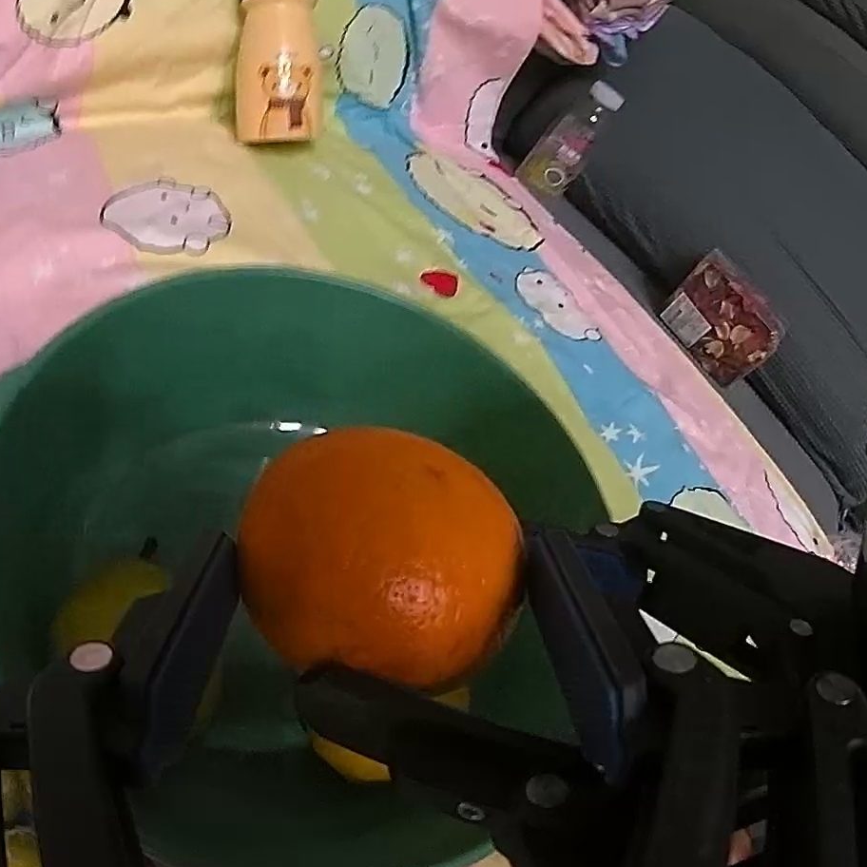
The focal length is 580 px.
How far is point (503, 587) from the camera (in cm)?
10.8
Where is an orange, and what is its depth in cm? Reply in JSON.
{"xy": [380, 552], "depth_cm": 10.1}
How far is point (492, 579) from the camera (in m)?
0.107
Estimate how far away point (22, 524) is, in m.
0.146
